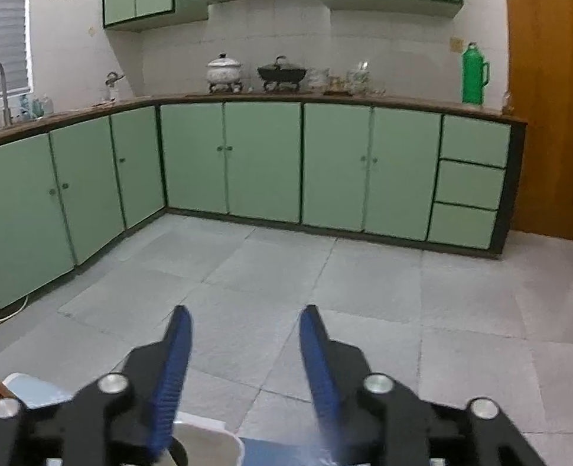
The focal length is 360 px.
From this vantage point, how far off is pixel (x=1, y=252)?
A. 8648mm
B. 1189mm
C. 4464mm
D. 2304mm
B. 1189mm
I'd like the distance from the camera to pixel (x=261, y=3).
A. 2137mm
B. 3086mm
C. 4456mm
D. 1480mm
A. 2137mm
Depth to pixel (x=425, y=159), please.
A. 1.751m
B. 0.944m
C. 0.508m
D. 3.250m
A. 1.751m
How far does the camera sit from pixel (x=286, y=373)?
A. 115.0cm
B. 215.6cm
A. 115.0cm
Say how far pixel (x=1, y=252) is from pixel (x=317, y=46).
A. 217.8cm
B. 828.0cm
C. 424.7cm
A. 217.8cm
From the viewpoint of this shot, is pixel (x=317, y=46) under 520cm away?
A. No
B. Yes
B. Yes
